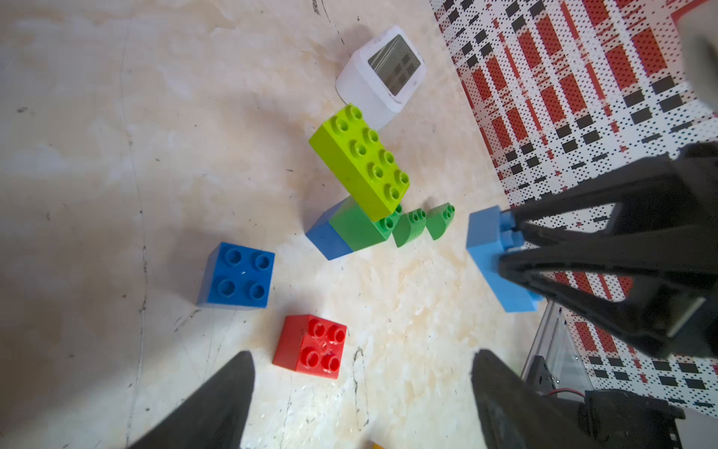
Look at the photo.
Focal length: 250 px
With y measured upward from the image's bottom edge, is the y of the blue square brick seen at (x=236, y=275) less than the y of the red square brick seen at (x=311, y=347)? no
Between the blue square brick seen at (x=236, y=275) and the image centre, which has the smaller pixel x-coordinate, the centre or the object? the object
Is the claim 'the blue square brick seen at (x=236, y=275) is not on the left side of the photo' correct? no
